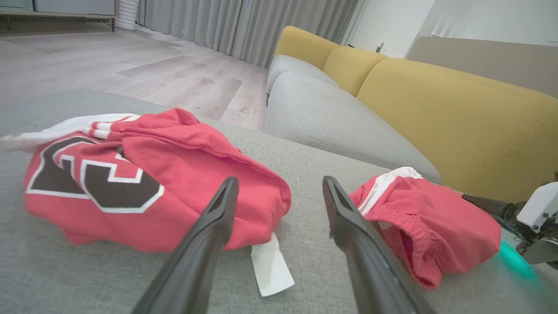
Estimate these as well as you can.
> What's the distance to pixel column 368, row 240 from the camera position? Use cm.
7.0 centimeters.
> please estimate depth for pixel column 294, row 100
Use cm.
81.1 centimeters.
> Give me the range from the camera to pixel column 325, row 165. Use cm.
34.7 centimeters.
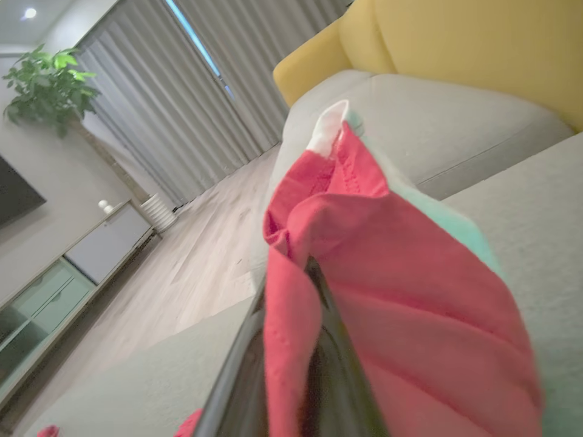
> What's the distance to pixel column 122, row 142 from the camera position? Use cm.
362.7 centimeters.
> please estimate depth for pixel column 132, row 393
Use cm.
34.1 centimeters.
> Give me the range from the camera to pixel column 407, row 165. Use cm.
48.2 centimeters.
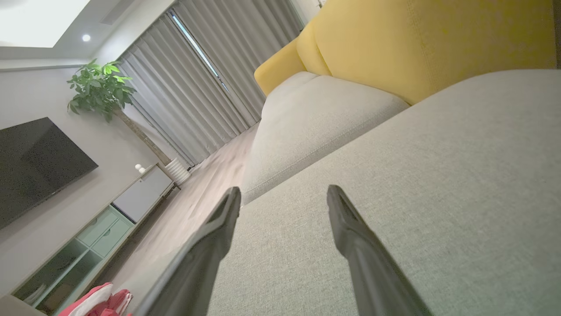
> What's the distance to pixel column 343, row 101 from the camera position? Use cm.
70.7 centimeters.
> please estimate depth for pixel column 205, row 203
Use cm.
193.3 centimeters.
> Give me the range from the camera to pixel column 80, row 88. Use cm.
262.9 centimeters.
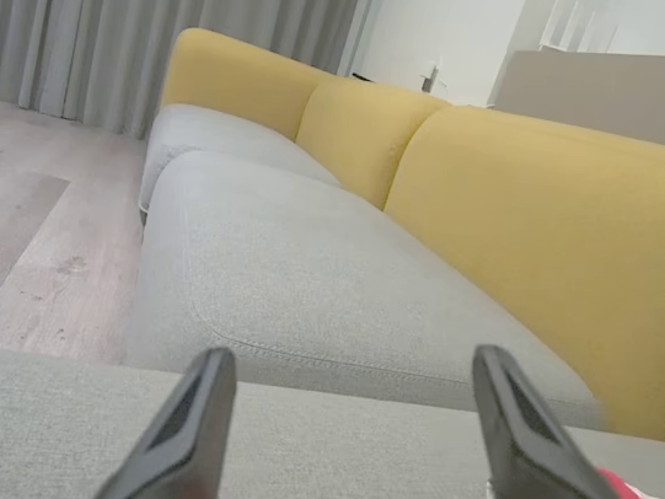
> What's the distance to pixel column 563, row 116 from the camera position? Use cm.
159.4 centimeters.
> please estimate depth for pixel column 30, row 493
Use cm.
24.9 centimeters.
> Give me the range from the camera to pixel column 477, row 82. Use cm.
203.0 centimeters.
